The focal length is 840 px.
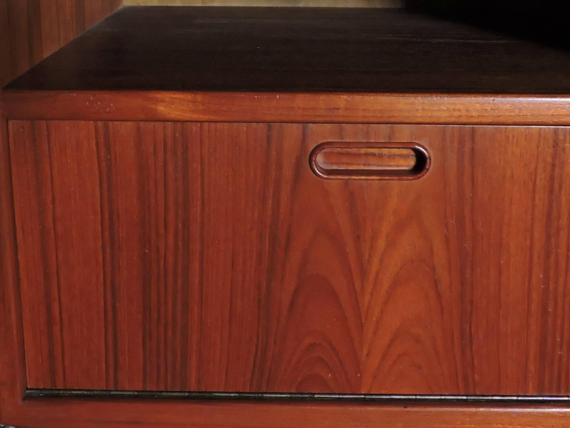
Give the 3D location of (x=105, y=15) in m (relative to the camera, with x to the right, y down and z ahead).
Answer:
(-0.18, -0.20, 0.82)

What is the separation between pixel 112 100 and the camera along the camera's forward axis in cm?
49

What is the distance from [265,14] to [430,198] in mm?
415

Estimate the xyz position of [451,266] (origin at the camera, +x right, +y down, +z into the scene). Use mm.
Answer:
(105, 32, 534)

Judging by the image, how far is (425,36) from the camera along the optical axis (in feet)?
2.36

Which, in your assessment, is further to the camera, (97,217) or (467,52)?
(467,52)

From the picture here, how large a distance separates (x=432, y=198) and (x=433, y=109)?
6cm

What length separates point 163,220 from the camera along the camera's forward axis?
1.70ft

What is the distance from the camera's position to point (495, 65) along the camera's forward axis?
1.91 ft

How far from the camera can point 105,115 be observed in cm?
49

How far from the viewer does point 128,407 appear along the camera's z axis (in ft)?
1.86

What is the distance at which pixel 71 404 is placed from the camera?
57cm

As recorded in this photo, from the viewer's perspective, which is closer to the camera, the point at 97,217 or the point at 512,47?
the point at 97,217

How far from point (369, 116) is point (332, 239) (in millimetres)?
84

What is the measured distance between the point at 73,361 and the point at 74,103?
177mm

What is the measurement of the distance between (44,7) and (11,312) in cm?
22

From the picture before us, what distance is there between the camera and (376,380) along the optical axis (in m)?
0.57

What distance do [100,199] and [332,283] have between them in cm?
16

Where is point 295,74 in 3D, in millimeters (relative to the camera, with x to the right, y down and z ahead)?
(7, -91, 544)

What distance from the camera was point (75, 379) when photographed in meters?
0.57
